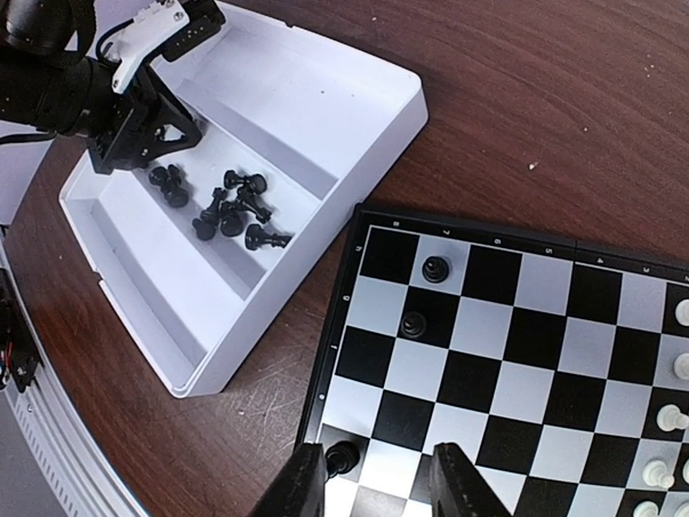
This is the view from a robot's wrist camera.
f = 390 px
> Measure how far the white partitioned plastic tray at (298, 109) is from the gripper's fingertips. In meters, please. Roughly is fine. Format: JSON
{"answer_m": 0.28}
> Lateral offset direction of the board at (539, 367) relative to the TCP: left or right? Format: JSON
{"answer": "right"}
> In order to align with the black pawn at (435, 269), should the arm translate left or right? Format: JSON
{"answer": "right"}
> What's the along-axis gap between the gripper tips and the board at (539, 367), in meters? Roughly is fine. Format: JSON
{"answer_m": 0.09}
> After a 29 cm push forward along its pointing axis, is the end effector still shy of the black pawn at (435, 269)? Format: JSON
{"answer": false}
